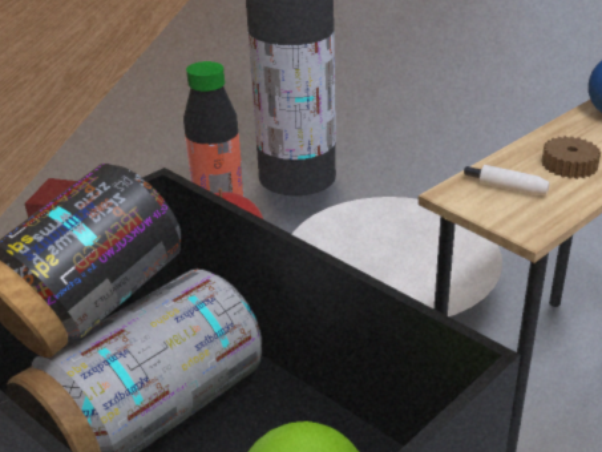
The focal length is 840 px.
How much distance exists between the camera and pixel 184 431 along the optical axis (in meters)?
0.561

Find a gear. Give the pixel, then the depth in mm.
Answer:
(570,157), 483 mm

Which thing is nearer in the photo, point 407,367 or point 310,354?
point 407,367

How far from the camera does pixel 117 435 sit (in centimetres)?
49.6

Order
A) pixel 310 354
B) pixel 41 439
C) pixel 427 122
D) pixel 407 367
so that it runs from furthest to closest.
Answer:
pixel 427 122 → pixel 310 354 → pixel 407 367 → pixel 41 439

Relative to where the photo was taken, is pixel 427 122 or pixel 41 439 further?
pixel 427 122

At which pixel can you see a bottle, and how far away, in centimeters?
(211, 130), 71.1 centimeters

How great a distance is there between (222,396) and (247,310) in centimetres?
7.2

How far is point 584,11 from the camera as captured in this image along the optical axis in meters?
1.227

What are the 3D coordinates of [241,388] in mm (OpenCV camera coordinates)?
(-41, 114, 591)

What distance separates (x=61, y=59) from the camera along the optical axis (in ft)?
9.120

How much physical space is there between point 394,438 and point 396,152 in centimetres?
39.9

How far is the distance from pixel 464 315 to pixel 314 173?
22.3 centimetres

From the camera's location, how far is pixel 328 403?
57.5 cm

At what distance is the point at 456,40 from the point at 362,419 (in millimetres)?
711

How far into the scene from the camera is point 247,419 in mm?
567

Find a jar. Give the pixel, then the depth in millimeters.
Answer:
(76, 258), 484 millimeters

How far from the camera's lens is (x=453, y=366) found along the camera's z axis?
18.50 inches

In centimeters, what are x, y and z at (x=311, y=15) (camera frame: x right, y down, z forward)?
(1.0, -17.7, 71.7)

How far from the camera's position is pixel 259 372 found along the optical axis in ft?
1.982
